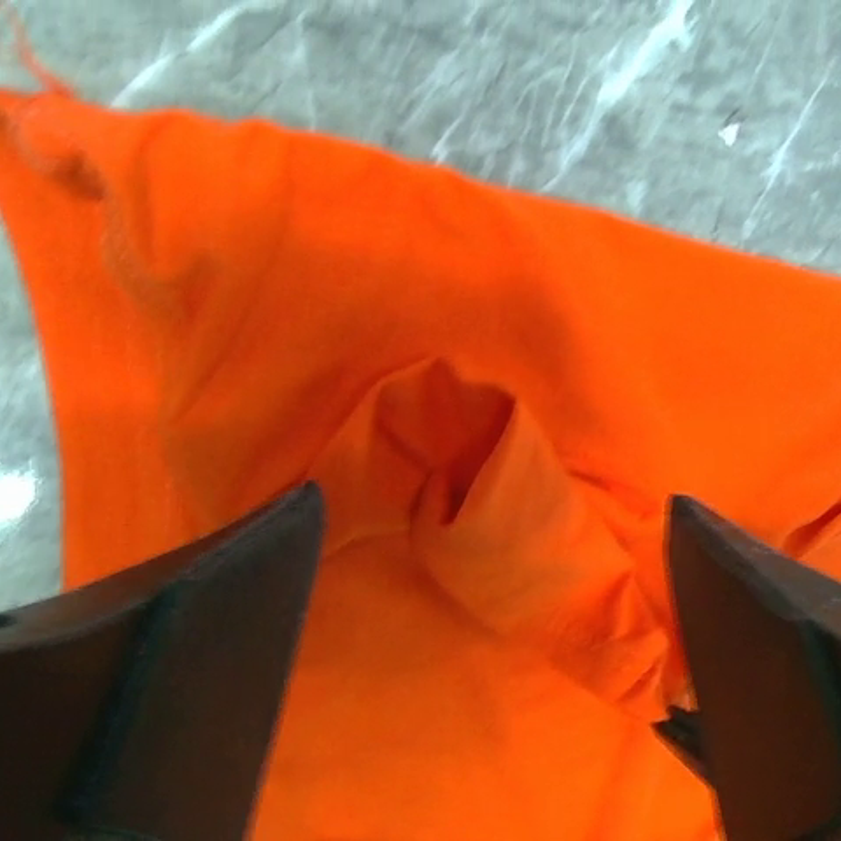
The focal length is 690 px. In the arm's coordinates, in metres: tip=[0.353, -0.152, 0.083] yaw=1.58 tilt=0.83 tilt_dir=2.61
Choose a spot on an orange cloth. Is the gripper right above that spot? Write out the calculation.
Orange cloth: pixel (496, 368)
Going straight down, the gripper lands at: (411, 457)
Error right in the picture: about 0.028 m
Error up in the picture: about 0.023 m
Picture right, in the arm's axes = (cos(yaw), sin(yaw)) = (cos(1.58), sin(1.58)) = (-0.009, 1.000)
Picture up, in the arm's axes = (-sin(yaw), cos(yaw)) = (-1.000, -0.009)
Move = error right * picture right + error up * picture up = 0.028 * (-0.009, 1.000) + 0.023 * (-1.000, -0.009) = (-0.023, 0.028) m
Target = tip + move = (0.353, -0.152) + (-0.023, 0.028) = (0.330, -0.124) m
Distance to move = sqrt((-0.023)^2 + 0.028^2) = 0.036 m
Lined up (within 0.02 m)? 0.036 >= 0.02, so no
